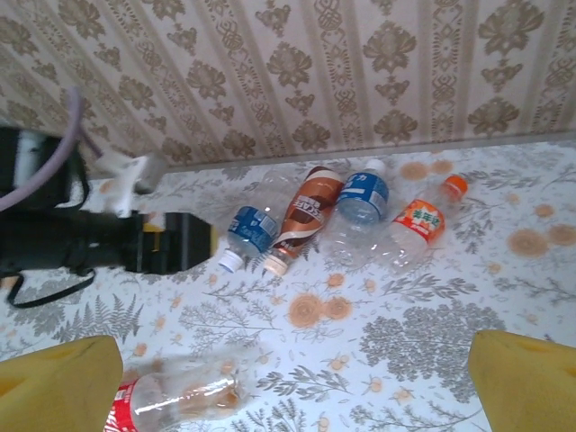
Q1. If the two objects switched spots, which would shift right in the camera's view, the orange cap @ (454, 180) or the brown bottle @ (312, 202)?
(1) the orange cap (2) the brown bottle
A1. (2) the brown bottle

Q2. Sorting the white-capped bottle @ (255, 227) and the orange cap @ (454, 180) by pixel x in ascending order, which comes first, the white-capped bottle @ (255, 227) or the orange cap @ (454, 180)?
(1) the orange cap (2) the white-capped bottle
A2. (2) the white-capped bottle

